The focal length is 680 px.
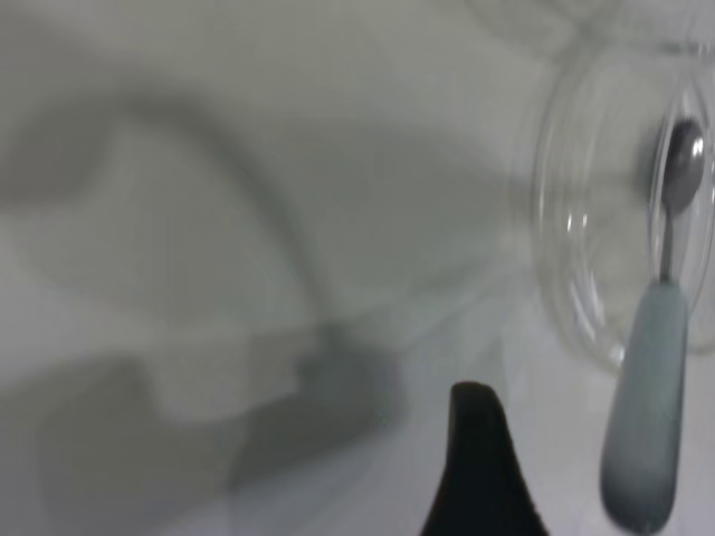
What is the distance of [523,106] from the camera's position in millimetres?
171

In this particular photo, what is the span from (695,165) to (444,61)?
127mm

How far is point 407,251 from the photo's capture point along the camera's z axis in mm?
148

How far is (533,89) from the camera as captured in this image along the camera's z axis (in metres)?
0.17

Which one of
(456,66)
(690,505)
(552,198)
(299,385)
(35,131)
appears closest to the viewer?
(35,131)

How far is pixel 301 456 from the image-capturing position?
133 mm

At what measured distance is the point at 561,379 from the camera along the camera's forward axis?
0.20 m

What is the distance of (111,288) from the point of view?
0.10 metres

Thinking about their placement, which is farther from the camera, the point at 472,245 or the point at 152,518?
the point at 472,245

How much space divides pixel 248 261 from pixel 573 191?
4.18 inches

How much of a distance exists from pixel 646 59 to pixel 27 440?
19.5 cm

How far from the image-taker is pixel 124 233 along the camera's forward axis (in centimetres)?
10.6

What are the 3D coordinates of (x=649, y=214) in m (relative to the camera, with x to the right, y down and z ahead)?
(0.090, -0.019, 0.220)

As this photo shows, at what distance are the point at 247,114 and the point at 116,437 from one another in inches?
2.25

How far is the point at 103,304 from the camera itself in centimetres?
10.4

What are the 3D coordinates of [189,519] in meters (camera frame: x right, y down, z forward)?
(-0.030, 0.042, 0.118)

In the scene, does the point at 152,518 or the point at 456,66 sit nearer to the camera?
the point at 152,518

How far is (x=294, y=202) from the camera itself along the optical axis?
0.415ft

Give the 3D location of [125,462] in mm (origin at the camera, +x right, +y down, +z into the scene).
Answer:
(-38, 30, 109)

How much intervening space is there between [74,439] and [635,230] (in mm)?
174

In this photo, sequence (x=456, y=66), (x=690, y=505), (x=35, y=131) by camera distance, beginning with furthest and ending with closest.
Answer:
(x=690, y=505)
(x=456, y=66)
(x=35, y=131)

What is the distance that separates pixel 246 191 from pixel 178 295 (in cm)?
2.2
